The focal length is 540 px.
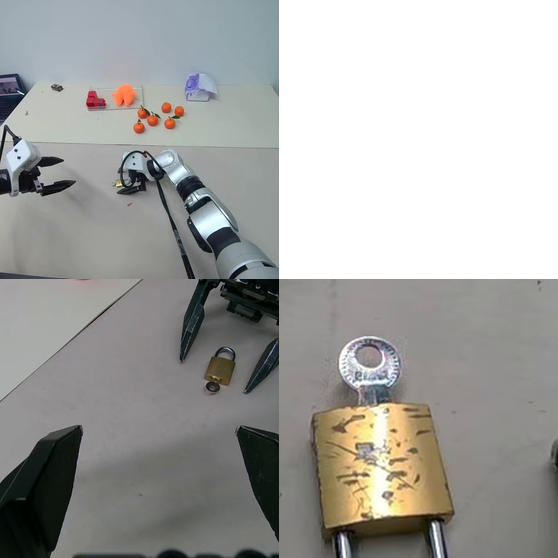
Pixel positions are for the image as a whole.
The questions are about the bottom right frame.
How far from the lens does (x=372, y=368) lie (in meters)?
0.112

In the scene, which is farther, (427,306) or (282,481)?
(427,306)

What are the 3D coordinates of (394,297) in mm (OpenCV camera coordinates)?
(-6, -29, 127)

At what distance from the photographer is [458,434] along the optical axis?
11.2 centimetres

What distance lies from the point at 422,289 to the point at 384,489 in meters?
0.057

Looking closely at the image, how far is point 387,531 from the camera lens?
0.097 metres

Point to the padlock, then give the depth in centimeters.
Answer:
(380,466), 9.6 centimeters

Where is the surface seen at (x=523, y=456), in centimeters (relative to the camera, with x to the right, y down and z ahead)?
(2.1, 0.8, 11.1)

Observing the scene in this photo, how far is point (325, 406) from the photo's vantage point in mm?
110

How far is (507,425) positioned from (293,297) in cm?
5.6

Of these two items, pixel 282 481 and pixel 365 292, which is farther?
pixel 365 292

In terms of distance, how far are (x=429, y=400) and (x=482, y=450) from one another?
0.015 meters

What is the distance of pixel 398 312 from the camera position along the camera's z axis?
125mm

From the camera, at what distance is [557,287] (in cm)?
13.6

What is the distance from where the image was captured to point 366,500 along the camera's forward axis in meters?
0.092

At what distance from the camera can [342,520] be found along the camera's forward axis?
0.091 m
